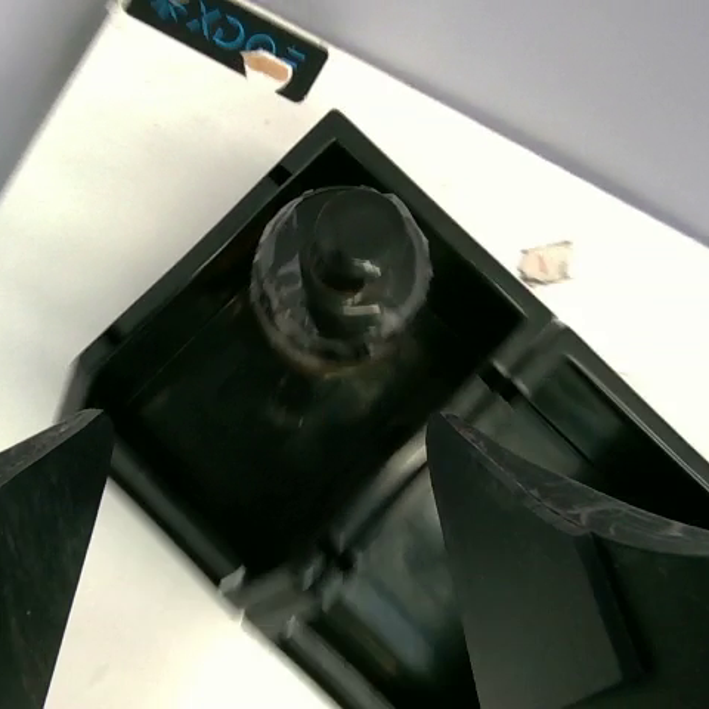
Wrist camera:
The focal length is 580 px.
(1) What's the forward offset of the tray at (520, 384) from the fingertips along the tool axis, in m? Roughly is fine. Answer in JSON.
Solution: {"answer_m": 0.05}
(2) Left/right offset of the tray at (520, 384) with respect to the end effector, in m? Roughly is fine. Answer in JSON. Count right as positive.
Solution: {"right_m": 0.10}
